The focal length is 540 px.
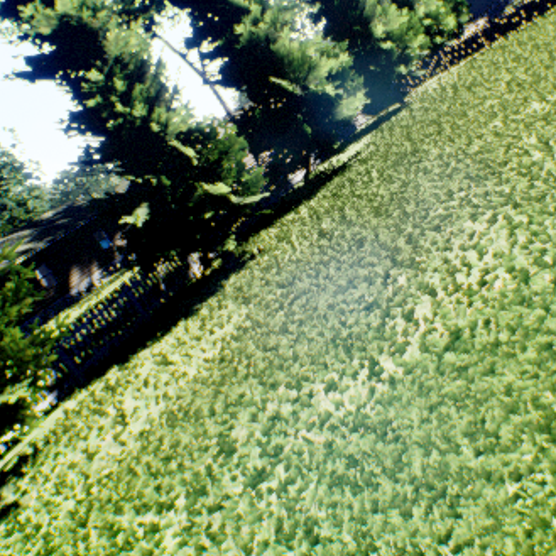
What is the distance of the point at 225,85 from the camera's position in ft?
64.4

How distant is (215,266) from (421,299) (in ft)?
38.7

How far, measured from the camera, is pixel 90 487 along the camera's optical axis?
825 cm

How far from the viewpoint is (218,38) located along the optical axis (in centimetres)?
1938

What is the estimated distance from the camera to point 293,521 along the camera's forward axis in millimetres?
4741

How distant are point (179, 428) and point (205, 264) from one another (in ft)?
30.2

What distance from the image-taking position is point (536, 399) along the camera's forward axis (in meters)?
4.02

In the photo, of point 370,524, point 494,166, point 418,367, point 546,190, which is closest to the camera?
point 370,524

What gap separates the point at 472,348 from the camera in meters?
5.12

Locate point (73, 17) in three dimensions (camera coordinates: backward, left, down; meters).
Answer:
(-13.14, 5.03, -6.46)

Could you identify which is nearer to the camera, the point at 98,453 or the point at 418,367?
the point at 418,367

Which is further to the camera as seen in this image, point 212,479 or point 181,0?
point 181,0

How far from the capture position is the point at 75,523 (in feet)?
24.4

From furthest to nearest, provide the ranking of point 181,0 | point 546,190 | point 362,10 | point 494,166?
point 362,10, point 181,0, point 494,166, point 546,190

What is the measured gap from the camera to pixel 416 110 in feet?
71.2

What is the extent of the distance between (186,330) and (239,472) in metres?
6.98

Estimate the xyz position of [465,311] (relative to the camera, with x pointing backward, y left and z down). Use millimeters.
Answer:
(-5753, -2023, 341)

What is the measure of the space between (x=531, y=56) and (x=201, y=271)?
12737 millimetres

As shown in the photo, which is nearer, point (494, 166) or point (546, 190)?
point (546, 190)

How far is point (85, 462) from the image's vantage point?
9198 millimetres

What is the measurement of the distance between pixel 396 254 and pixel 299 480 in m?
4.26

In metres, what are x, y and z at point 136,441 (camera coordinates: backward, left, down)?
(-8.71, 1.97, 2.25)

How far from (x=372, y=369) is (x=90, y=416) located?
23.5ft
